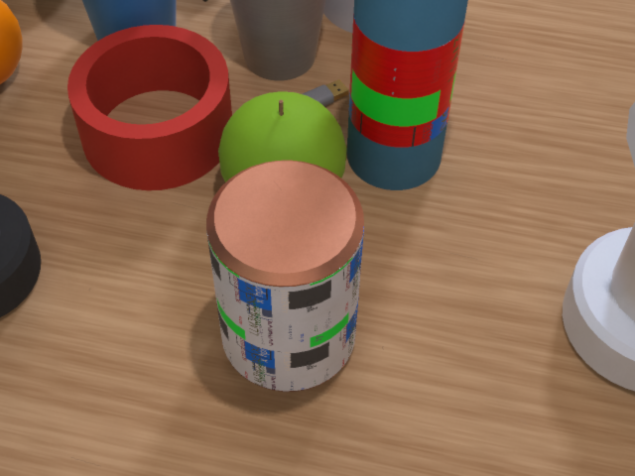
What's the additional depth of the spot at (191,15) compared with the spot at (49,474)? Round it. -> about 21 cm
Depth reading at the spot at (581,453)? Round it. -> about 50 cm
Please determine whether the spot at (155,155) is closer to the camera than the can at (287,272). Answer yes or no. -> no
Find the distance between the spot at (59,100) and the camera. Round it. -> about 64 cm
